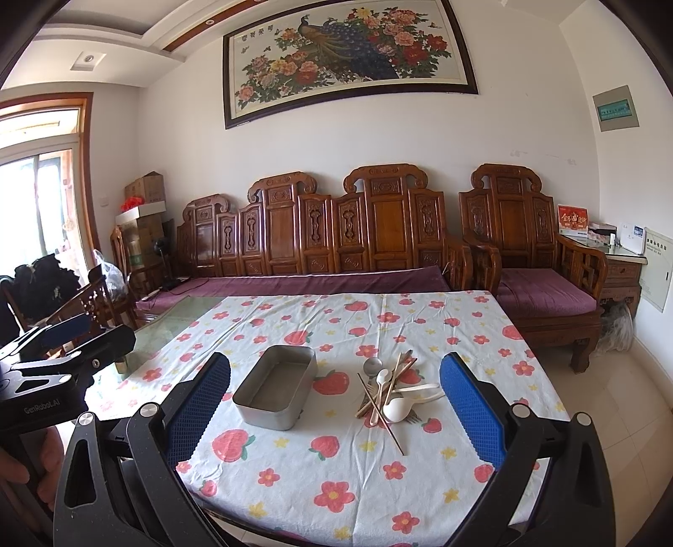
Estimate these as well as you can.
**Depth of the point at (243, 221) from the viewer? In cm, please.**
From the lens, the point at (243, 221) is about 175.7 cm away.

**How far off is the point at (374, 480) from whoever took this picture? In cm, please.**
From where the picture was taken, the point at (374, 480) is about 30.0 cm away.

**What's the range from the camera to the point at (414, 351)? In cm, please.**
The point at (414, 351) has a depth from the camera of 59.8 cm.

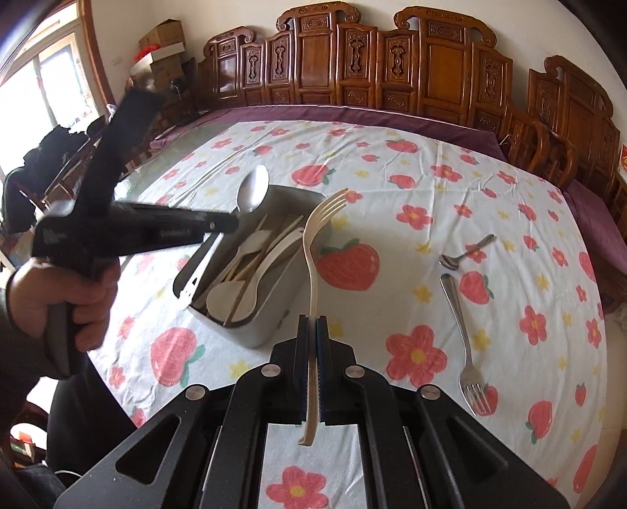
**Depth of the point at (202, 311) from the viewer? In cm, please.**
From the lens, the point at (202, 311) is about 27.5 cm away.

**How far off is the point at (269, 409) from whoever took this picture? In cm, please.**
From where the picture was taken, the point at (269, 409) is about 6.5 cm away.

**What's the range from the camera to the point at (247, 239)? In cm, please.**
The point at (247, 239) has a depth from the camera of 32.1 cm.

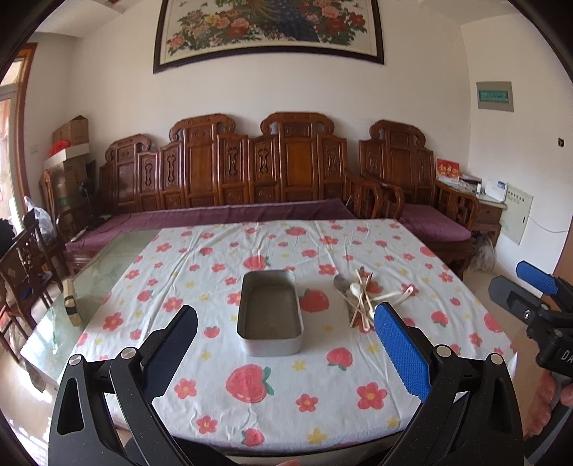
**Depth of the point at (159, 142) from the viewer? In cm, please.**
From the lens, the point at (159, 142) is about 138.4 cm away.

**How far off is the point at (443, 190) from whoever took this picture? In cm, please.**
From where the picture was taken, the point at (443, 190) is about 136.7 cm away.

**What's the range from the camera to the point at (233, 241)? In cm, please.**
The point at (233, 241) has a depth from the camera of 77.9 cm.

